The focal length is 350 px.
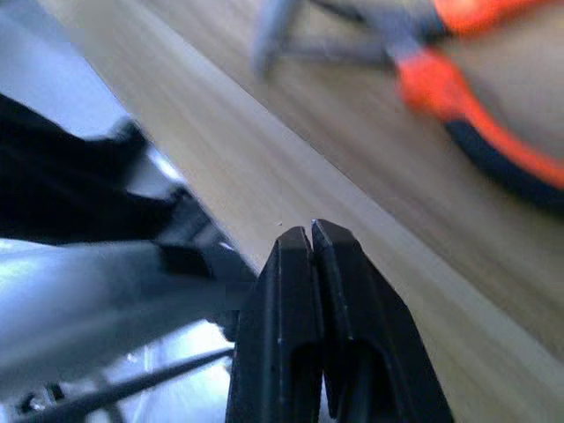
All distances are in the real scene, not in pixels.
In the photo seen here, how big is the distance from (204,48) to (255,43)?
3.7 centimetres

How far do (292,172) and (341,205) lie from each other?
1.15 inches

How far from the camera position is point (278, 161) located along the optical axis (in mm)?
164

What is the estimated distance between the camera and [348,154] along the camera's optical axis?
5.86 inches

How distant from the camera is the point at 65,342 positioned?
0.229 meters

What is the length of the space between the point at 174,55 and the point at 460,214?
0.188 m

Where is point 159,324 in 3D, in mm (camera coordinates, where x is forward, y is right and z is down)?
(291, -99, 96)

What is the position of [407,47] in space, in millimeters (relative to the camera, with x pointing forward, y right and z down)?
(143, 54, -68)

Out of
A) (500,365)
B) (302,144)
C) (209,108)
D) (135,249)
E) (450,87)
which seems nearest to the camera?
(500,365)

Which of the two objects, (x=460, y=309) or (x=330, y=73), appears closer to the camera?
(x=460, y=309)

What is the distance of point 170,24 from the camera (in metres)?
0.227

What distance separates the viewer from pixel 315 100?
16.3cm

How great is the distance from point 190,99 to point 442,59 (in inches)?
5.21

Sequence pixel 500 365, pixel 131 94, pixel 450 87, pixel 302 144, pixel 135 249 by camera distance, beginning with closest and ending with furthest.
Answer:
pixel 500 365 → pixel 450 87 → pixel 302 144 → pixel 131 94 → pixel 135 249

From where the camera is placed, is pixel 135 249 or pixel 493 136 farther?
pixel 135 249

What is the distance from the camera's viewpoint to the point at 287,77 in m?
0.173

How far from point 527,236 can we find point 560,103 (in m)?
0.048

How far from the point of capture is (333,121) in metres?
0.156

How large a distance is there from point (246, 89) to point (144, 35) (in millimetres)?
108

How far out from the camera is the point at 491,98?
128 mm

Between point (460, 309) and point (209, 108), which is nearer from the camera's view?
point (460, 309)

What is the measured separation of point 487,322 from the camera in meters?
0.113

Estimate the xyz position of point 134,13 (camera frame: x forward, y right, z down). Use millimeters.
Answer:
(247, -102, -142)
